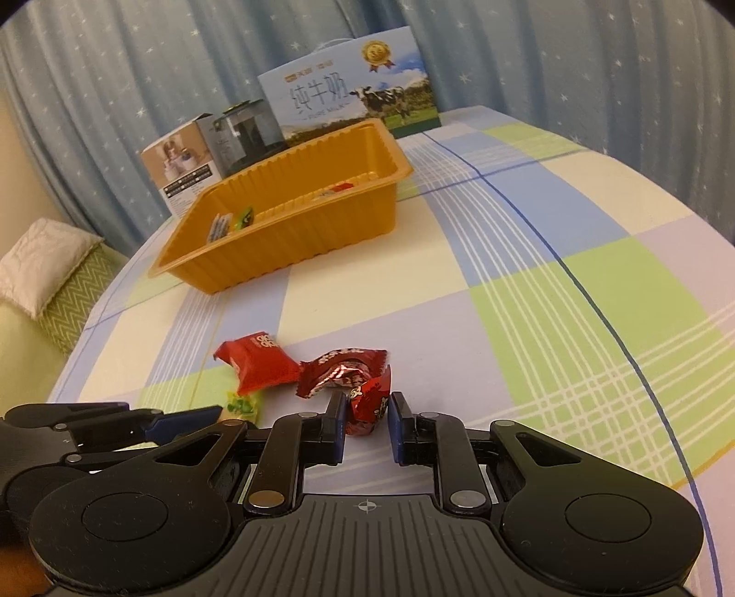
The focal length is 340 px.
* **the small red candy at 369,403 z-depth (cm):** 14
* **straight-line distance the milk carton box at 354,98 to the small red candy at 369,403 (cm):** 56
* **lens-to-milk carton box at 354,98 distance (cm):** 51
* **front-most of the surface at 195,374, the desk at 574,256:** desk at 574,256
